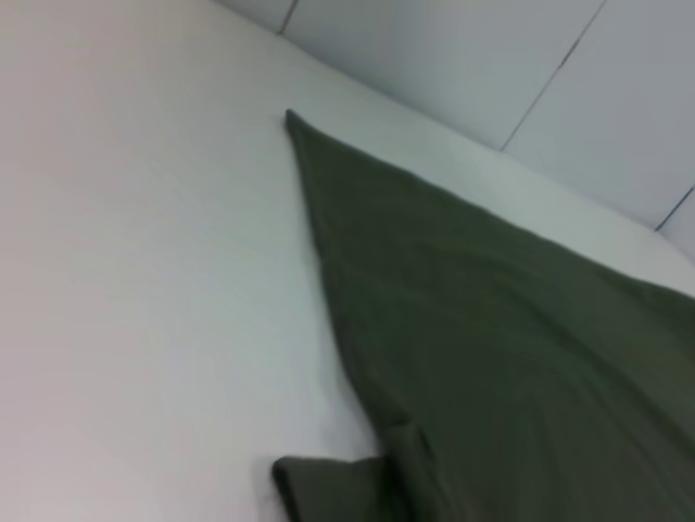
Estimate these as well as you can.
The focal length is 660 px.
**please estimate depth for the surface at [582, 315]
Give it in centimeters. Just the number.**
58.9

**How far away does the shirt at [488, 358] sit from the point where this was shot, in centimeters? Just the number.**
41.9

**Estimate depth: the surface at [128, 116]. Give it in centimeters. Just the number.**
44.5

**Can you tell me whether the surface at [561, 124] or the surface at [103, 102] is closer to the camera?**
surface at [103, 102]

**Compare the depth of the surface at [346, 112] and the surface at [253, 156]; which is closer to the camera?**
surface at [253, 156]

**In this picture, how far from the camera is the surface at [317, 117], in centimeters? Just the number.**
67.9

